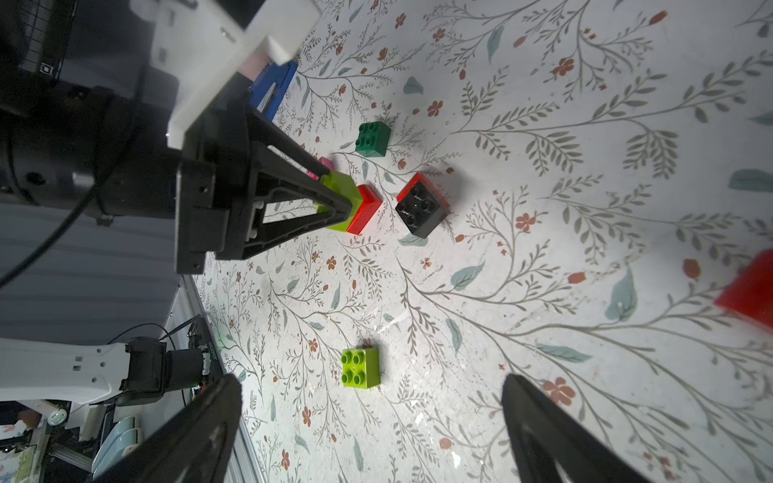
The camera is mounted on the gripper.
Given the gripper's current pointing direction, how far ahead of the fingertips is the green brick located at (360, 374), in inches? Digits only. 4.3
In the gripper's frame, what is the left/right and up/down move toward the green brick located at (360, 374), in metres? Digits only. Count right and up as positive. (-0.014, -0.132)
